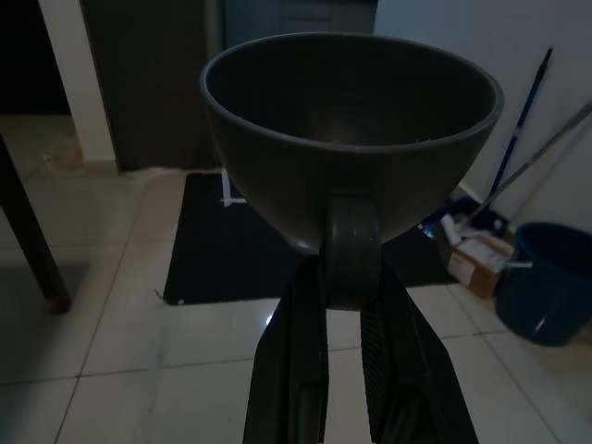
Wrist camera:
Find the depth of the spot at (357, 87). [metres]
0.168 metres.
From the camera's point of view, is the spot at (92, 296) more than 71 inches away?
No.
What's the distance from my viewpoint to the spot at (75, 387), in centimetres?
84.1 centimetres.
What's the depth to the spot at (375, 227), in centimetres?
8.2 centimetres.
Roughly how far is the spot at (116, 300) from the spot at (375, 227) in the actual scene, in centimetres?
112.5 centimetres.
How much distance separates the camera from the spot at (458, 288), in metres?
1.141 metres.
